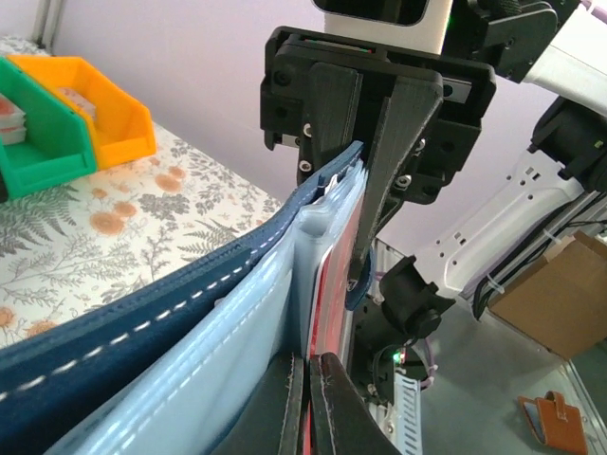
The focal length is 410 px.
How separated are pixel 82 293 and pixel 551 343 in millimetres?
934

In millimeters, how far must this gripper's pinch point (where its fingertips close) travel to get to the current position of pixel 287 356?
11

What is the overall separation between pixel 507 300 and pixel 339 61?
84.7 centimetres

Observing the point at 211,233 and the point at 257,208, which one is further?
the point at 257,208

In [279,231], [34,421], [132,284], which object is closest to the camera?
[34,421]

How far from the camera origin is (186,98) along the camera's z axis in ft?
2.63

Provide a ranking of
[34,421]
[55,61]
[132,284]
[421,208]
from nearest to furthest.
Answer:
1. [34,421]
2. [132,284]
3. [55,61]
4. [421,208]

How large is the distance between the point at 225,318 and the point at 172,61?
0.81 meters

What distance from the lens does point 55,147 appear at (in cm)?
52.5

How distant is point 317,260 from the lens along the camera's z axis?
3.72 inches

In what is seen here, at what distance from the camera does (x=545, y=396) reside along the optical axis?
69.1cm

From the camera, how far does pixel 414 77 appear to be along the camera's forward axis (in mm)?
165

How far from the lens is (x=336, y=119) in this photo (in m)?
0.16

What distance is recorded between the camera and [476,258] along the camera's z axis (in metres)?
0.48

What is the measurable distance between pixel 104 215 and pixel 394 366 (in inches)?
17.55

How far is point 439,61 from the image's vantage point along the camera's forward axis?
17.4cm

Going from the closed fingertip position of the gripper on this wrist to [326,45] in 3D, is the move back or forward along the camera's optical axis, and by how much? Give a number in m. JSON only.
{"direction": "forward", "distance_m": 0.082}

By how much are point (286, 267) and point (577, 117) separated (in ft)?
1.49

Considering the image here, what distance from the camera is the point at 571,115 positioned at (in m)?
0.43

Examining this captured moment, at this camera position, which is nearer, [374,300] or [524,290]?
[374,300]

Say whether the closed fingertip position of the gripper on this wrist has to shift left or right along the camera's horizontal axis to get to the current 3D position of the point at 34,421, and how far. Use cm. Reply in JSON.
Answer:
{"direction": "left", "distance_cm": 3.4}

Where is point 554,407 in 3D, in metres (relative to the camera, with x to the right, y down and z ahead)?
(0.411, 0.294, 0.670)

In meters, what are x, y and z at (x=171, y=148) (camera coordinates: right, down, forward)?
(-0.233, -0.139, 0.718)

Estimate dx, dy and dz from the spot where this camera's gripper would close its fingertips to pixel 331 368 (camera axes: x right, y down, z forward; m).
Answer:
(0.005, -0.006, -0.014)

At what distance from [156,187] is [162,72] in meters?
0.30

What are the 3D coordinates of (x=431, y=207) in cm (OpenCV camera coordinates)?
(25.5, -4.1, 82.5)
